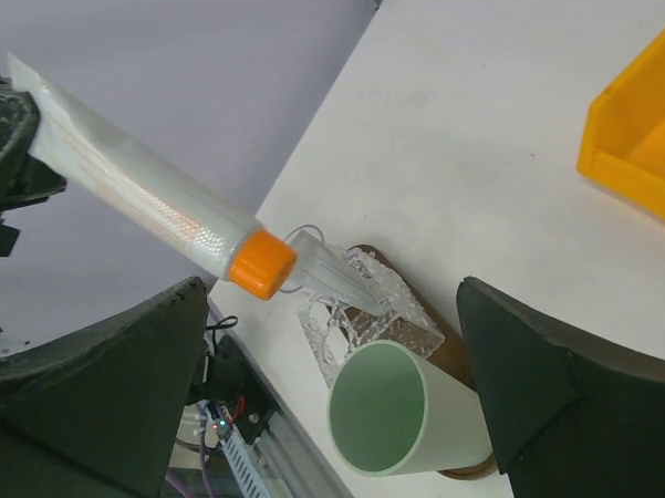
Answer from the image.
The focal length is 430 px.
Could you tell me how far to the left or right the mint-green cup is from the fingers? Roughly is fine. Right: 57 millimeters.
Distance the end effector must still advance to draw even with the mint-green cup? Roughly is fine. 29 millimeters.
